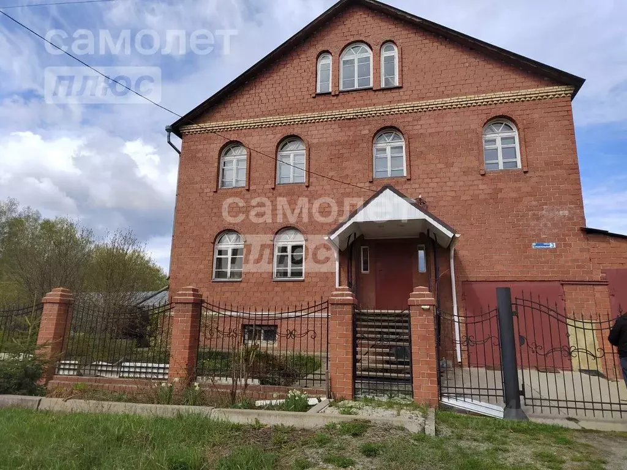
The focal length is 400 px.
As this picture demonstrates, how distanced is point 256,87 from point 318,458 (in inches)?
491

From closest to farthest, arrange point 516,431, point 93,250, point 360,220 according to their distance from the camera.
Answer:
point 516,431
point 360,220
point 93,250

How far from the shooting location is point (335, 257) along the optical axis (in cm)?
1171

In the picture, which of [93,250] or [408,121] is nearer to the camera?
[408,121]

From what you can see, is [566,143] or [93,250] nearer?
[566,143]

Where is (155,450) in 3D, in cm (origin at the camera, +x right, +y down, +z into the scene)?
(-161, 220, 407)

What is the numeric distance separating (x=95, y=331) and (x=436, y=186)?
30.8 ft

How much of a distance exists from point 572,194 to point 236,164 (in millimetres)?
10111

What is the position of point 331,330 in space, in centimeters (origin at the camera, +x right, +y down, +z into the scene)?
(31, 165, 685)

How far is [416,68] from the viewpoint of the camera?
1260 cm

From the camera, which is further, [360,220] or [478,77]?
[478,77]

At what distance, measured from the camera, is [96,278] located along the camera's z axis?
21062 millimetres

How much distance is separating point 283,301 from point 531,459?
831 centimetres

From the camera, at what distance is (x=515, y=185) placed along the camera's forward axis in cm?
1106

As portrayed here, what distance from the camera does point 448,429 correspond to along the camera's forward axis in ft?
17.3

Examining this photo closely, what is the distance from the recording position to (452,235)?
9.55 metres

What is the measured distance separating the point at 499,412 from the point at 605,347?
5.54 meters

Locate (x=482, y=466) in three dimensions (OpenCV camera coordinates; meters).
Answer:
(1.73, 2.36, 4.07)

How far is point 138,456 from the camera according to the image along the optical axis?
13.2ft

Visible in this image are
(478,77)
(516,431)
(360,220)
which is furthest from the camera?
(478,77)

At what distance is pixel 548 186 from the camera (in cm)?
1084

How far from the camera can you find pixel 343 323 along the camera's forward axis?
6.78 meters

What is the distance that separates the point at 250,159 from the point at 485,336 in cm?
893
